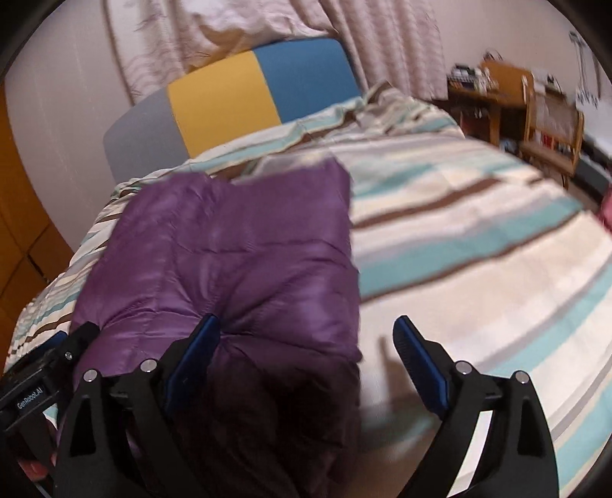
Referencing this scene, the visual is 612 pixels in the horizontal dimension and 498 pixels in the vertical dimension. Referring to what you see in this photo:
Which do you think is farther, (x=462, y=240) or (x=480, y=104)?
(x=480, y=104)

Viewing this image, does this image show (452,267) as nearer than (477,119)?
Yes

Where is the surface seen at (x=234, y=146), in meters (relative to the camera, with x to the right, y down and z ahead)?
(-0.266, -0.407, 0.775)

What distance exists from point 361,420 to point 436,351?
0.066 metres

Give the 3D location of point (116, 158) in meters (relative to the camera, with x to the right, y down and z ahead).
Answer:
(-0.807, -0.415, 0.688)

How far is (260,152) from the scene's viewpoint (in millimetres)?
775

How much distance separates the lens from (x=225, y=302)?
0.130m

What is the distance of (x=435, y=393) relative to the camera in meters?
0.062

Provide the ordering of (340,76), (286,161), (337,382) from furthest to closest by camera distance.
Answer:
1. (340,76)
2. (286,161)
3. (337,382)

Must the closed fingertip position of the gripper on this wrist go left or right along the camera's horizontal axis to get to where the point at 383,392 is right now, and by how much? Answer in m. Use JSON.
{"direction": "right", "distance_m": 0.044}

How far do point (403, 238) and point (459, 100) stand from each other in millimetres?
1468

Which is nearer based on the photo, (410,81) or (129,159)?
(129,159)

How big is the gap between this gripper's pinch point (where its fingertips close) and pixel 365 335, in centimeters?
4.5

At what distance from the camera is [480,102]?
869 millimetres

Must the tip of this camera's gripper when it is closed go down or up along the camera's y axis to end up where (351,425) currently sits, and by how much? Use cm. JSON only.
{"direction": "down", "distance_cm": 5.5}

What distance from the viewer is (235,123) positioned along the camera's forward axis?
2.524 ft

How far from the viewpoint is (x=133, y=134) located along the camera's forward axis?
0.669 meters

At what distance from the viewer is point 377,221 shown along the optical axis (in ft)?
0.744

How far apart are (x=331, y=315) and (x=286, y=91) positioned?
0.935 m

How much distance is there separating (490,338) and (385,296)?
8.6cm

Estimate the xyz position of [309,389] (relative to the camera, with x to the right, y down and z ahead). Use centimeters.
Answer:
(0.1, 6.3, 9.8)

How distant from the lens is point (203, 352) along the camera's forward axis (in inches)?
3.51

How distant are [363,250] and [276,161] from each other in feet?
0.733

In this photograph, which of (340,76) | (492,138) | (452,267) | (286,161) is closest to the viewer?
(452,267)

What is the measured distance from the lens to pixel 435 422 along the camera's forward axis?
92 mm

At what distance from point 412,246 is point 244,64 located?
3.123 feet

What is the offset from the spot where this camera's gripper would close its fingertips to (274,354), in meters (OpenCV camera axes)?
(-0.017, 0.013, -0.019)
